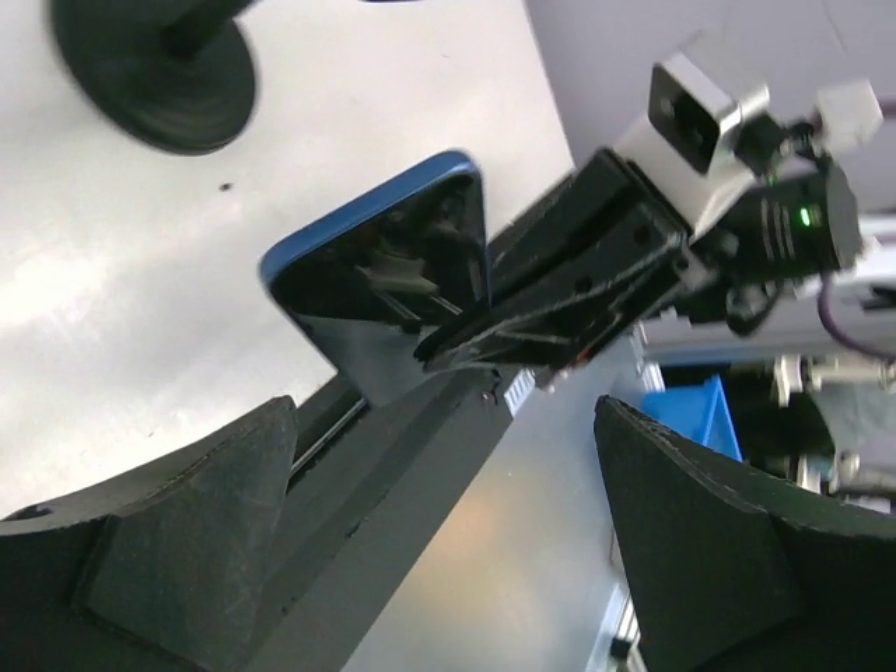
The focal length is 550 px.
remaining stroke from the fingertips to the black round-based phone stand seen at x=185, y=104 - 22 cm.
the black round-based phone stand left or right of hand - Left.
